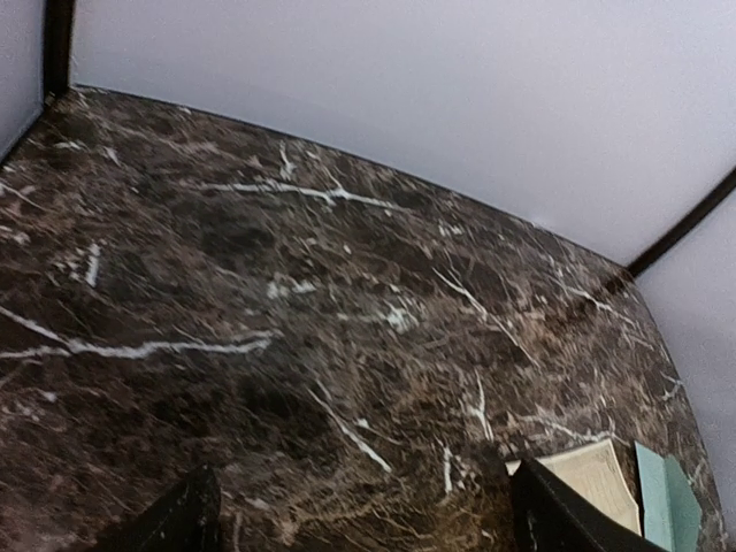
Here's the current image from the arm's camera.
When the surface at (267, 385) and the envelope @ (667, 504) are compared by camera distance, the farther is the envelope @ (667, 504).
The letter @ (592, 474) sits 348 millimetres from the camera.
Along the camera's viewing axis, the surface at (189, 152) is 373 millimetres out.
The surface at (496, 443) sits 325 millimetres from the camera.
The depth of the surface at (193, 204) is 335 millimetres.
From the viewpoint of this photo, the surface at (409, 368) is 334 millimetres away.
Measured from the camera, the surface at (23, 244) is 232 millimetres away.
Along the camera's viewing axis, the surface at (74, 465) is 174 millimetres out.
